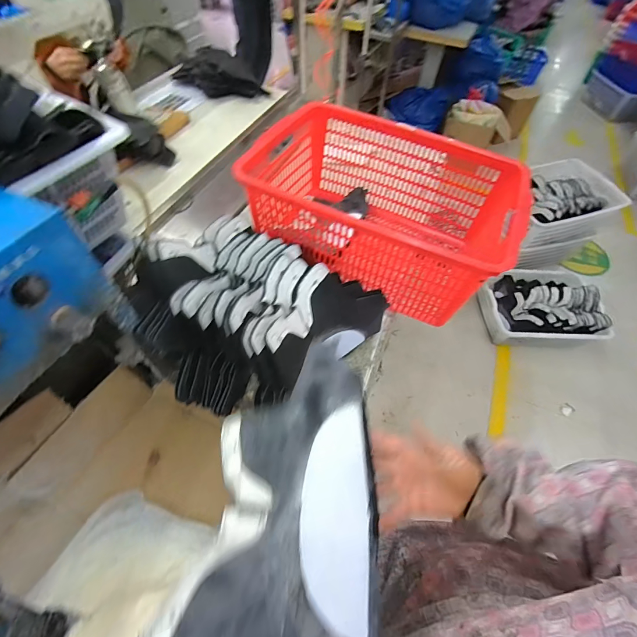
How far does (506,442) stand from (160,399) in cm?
129.7

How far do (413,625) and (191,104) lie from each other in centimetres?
157.8

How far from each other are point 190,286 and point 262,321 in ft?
0.451

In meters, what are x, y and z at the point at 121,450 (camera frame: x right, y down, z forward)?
(-0.375, 0.253, 0.620)

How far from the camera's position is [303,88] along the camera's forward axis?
53.37 inches

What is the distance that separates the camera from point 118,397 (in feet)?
2.055

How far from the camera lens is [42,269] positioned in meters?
0.369

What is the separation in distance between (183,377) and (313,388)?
28.4 centimetres

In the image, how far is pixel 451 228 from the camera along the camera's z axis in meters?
0.909

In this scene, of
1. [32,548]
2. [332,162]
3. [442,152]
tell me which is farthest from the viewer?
[332,162]

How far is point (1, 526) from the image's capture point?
1.690 feet

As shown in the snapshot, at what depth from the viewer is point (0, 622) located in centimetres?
24.8

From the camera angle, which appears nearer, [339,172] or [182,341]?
[182,341]

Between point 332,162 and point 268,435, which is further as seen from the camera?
point 332,162

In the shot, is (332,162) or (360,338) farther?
(332,162)

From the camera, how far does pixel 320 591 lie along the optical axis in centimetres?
26.8

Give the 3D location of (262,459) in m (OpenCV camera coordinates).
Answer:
(-0.065, 0.166, 0.382)

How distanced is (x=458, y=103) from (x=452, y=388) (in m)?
1.851

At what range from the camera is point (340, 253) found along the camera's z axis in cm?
67.9

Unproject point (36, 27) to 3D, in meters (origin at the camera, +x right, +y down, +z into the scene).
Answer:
(-0.646, -0.668, 0.744)

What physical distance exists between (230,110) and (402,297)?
101.3cm

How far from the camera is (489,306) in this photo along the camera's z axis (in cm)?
154.2

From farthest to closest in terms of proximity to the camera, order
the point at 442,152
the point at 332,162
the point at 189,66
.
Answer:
the point at 189,66, the point at 332,162, the point at 442,152
